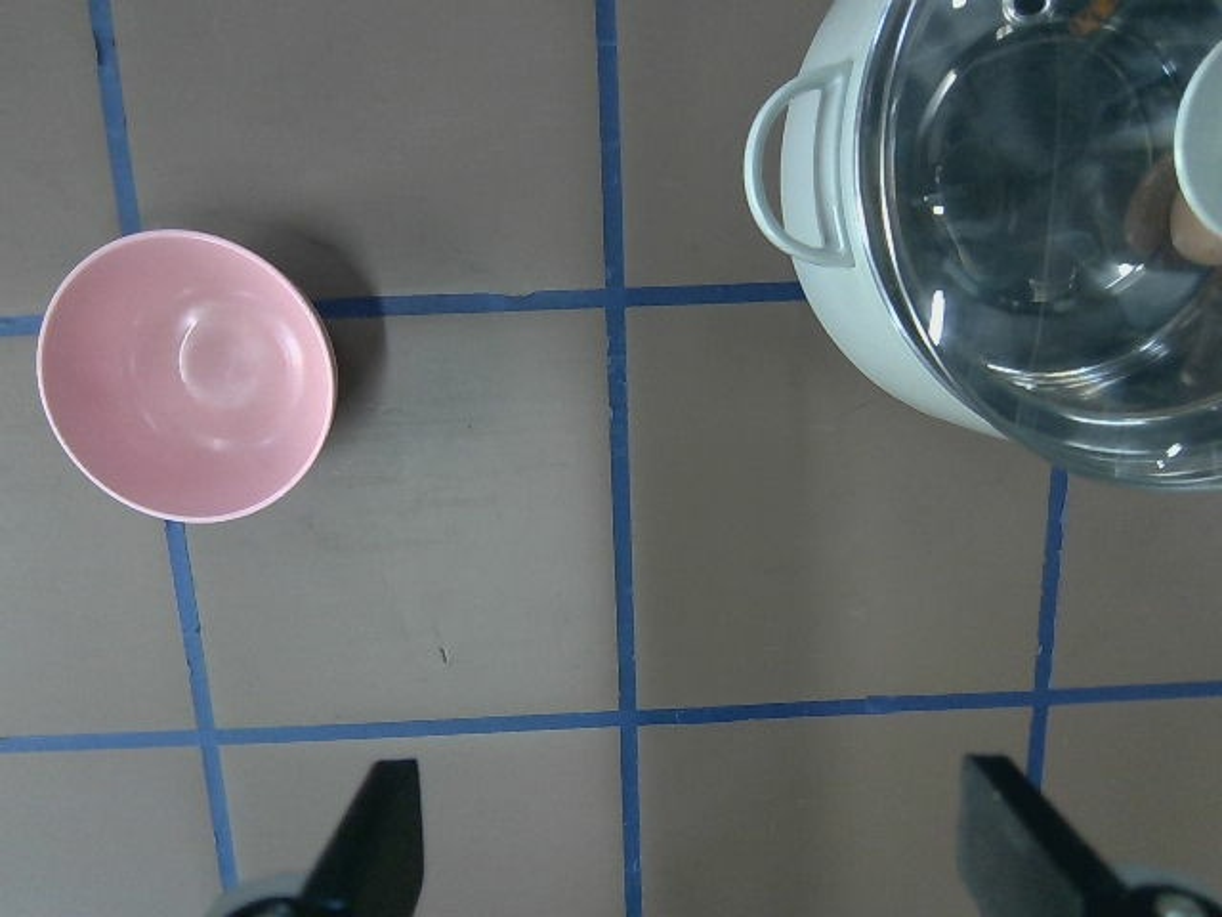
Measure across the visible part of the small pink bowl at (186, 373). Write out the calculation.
Real size: about 13.5 cm
Edges: (76, 266), (295, 485)
Size in pixels = sqrt((295 - 76)^2 + (485 - 266)^2) = 310 px
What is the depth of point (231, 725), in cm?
50.2
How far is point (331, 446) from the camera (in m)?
0.47
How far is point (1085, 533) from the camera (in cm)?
48.9
